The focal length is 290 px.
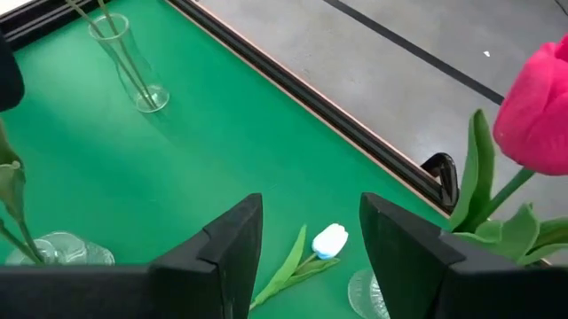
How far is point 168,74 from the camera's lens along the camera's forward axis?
1.677ft

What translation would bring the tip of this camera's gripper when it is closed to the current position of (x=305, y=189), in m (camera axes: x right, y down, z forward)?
(0.022, 0.027, 0.310)

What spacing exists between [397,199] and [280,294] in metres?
0.208

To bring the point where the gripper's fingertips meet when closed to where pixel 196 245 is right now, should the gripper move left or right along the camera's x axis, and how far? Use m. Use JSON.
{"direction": "left", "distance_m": 0.030}

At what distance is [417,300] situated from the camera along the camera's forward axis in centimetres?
7.2

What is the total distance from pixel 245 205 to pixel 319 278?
313 mm

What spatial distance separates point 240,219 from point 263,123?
0.396 meters

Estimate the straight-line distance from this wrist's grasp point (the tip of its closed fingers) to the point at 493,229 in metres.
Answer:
0.094

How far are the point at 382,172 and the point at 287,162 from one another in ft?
0.472

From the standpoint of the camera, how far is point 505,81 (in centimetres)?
157.4

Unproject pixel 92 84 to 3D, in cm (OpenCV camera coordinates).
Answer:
(-33.5, -12.9, 50.1)

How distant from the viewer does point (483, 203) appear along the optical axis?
0.138 meters

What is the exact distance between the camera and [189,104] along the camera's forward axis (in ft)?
1.586

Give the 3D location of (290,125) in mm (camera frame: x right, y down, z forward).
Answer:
(12, -53, 467)

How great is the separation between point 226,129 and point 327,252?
24.2 cm

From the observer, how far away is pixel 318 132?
46.2 cm

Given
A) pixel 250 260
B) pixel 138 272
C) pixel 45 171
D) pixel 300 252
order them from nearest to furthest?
pixel 138 272 → pixel 250 260 → pixel 300 252 → pixel 45 171

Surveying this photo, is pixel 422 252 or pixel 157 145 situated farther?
pixel 157 145

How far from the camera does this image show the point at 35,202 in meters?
0.405

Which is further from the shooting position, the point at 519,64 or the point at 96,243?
the point at 519,64

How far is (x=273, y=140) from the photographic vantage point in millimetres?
455

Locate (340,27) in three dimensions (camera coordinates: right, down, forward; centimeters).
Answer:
(34.8, -79.8, 174.0)

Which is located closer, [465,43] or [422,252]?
[422,252]

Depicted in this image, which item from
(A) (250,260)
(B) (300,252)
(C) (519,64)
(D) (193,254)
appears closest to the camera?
(D) (193,254)

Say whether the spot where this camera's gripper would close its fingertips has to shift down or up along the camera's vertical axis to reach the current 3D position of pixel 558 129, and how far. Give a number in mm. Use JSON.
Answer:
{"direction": "up", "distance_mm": 28}

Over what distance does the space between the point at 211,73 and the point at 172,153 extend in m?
0.166

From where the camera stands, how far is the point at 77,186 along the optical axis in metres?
0.416
